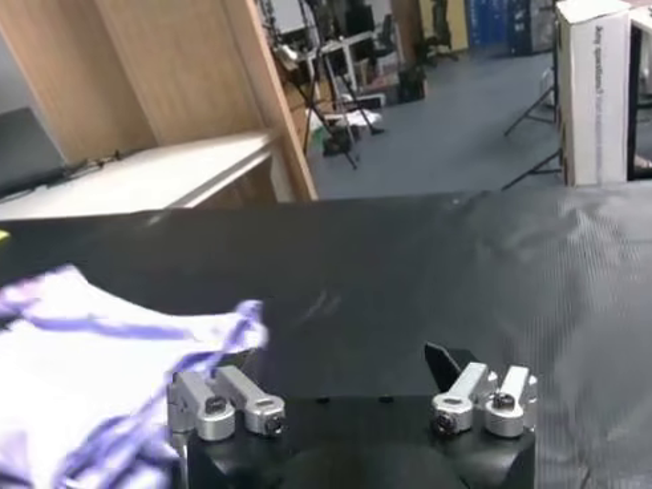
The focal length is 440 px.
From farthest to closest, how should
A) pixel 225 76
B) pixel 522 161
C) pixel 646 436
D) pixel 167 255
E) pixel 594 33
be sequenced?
pixel 522 161 > pixel 225 76 > pixel 594 33 > pixel 167 255 > pixel 646 436

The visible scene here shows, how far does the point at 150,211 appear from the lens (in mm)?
858

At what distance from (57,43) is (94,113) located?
1.054ft

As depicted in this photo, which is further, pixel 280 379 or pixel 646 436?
pixel 280 379

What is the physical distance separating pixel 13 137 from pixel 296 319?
62.76 inches

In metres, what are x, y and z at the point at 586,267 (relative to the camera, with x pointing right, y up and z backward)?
(0.219, -0.020, -0.366)

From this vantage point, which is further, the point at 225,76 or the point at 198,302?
the point at 225,76

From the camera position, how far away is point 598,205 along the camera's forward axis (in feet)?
1.460

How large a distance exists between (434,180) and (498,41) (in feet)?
16.222

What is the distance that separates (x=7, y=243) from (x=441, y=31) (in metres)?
6.730

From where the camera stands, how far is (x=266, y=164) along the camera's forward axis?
1.364 metres

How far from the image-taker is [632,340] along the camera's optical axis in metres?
0.288

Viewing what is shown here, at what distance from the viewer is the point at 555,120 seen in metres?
3.164

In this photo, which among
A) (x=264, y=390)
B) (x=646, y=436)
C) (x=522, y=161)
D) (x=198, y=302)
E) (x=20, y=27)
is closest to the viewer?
(x=646, y=436)

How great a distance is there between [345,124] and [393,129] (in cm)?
46.6

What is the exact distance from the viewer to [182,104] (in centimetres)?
170.5

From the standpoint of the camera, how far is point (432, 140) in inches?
140.01

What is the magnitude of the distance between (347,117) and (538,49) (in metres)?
3.094

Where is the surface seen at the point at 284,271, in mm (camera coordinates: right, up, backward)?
(-47, -31, -502)

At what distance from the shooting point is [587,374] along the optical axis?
0.901ft

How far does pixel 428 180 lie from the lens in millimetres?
2840

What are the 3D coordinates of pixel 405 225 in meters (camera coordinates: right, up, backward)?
(0.095, 0.023, -0.522)

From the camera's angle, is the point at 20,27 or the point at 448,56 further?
the point at 448,56
